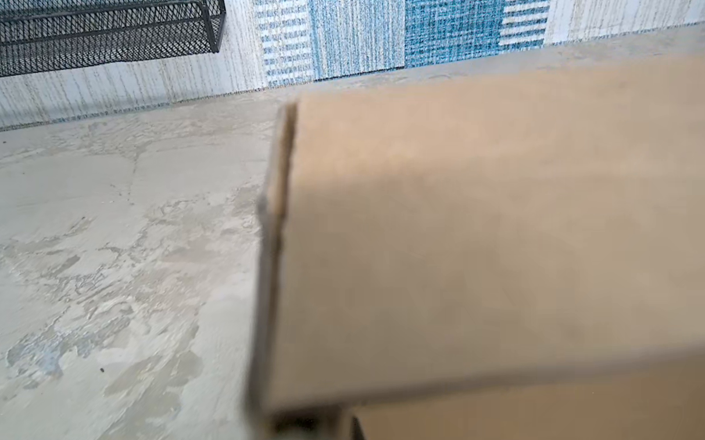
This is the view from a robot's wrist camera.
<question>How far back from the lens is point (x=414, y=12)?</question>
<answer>about 51.9 centimeters</answer>
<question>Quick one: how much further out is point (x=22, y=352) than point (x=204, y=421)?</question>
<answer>about 3.4 centimeters</answer>
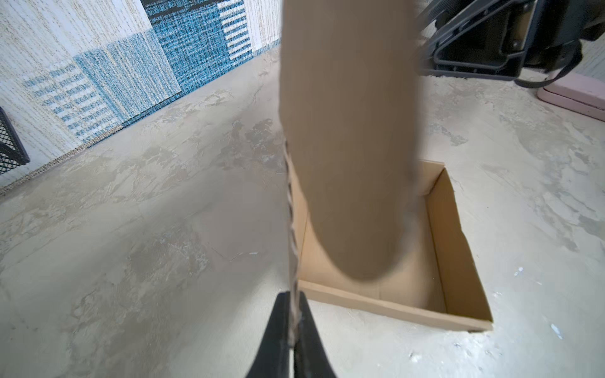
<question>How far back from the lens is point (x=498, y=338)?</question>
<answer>about 19.2 centimeters</answer>
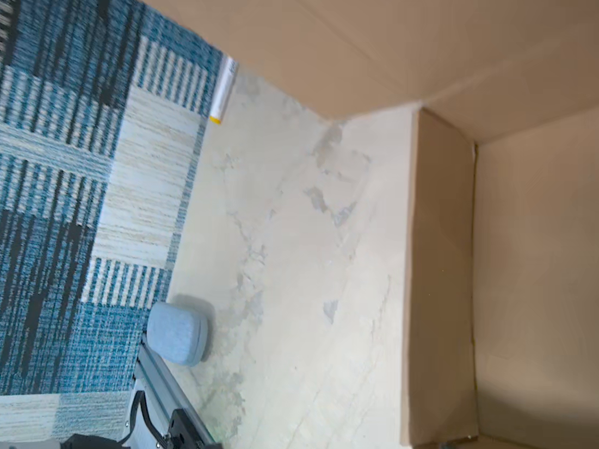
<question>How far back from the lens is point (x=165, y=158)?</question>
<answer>about 64.7 centimeters</answer>
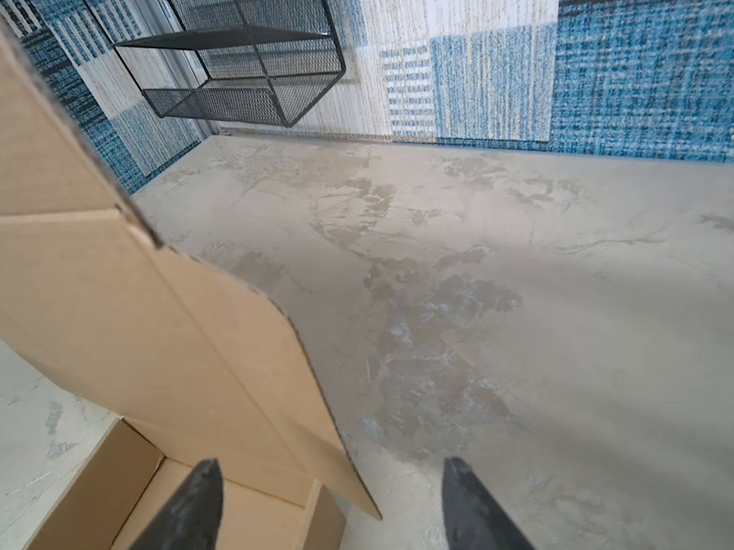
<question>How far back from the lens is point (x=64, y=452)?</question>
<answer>about 30.4 centimeters</answer>
